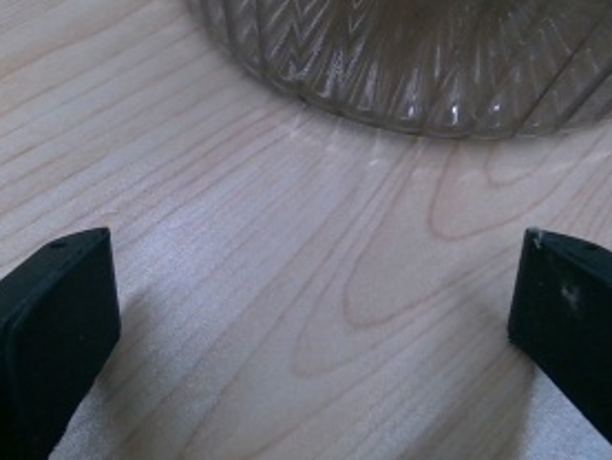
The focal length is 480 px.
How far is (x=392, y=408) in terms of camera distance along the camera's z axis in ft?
0.308

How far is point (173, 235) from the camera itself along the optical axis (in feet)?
0.356

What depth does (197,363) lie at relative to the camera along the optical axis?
0.313ft

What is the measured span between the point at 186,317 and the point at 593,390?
73 millimetres

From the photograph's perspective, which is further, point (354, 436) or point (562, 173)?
point (562, 173)

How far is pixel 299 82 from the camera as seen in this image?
124 millimetres

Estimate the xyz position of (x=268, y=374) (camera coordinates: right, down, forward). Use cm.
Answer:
(-0.8, 2.9, 9.5)

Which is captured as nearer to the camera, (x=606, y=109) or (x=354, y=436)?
(x=354, y=436)

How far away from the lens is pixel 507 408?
3.76 inches

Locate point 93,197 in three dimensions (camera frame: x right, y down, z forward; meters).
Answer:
(-0.051, -0.008, 0.112)

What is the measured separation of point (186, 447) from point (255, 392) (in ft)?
0.053

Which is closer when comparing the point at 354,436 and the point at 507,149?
the point at 354,436

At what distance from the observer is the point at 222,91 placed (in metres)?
0.130

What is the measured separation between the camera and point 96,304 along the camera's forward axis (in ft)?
0.252

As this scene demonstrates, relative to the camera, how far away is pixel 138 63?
13.3cm

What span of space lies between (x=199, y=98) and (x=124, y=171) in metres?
0.029

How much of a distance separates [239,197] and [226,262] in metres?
0.017

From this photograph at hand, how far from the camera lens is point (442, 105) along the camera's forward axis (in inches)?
4.65

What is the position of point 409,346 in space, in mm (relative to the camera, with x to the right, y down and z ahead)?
(21, 24, 100)

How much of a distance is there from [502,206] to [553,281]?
4.0 centimetres
